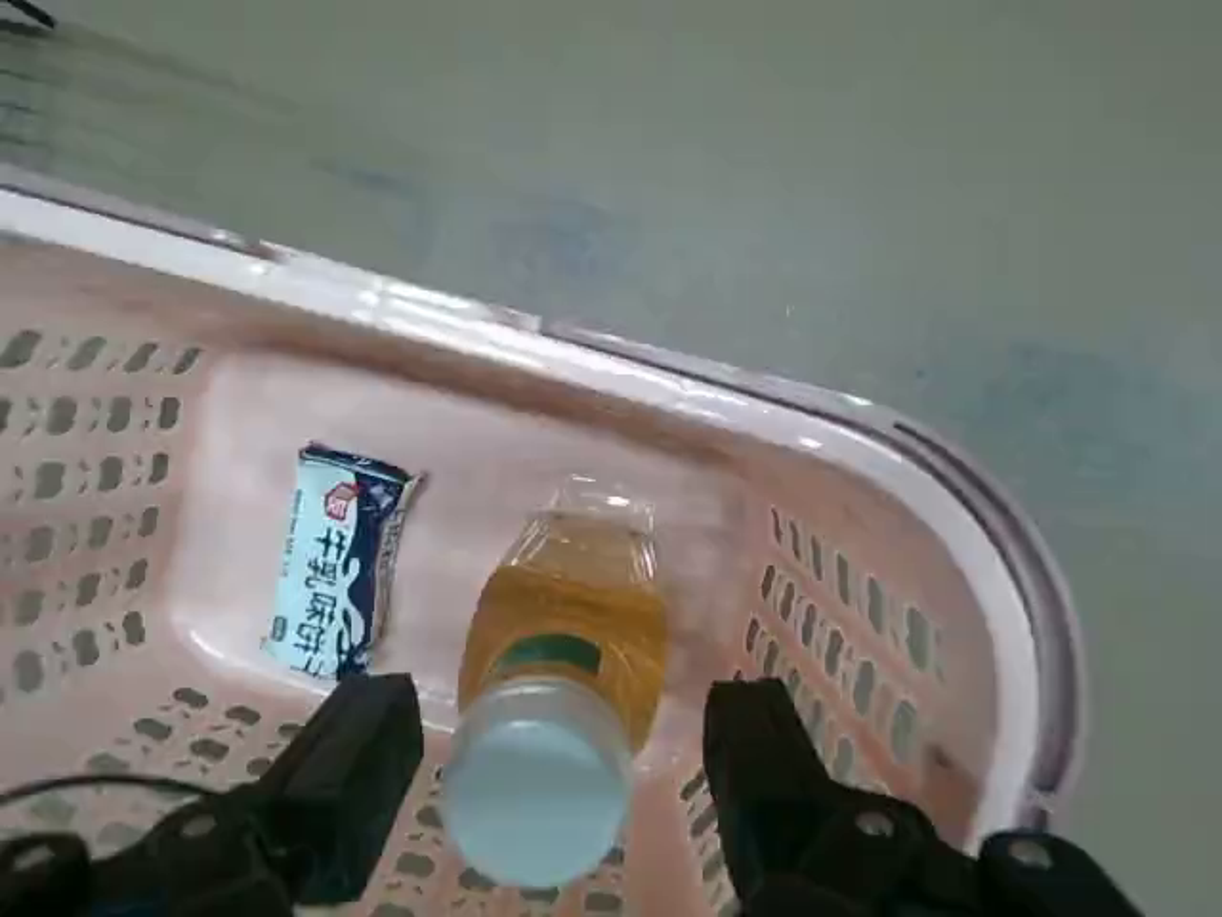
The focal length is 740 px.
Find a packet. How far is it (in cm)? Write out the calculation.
Pixel: (338, 566)
Edge pixels: (306, 672), (363, 456)
Apparent size = sqrt((363 - 306)**2 + (672 - 456)**2) = 223 px
True size ~ 8.8 cm
Distance from the camera = focal length * true size / apparent size = 740 * 8.8 / 223 = 29.2 cm
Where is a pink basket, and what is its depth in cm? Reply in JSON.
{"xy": [862, 574], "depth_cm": 19.8}
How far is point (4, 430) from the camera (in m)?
0.217
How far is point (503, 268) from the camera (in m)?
0.298
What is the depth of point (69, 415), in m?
0.238
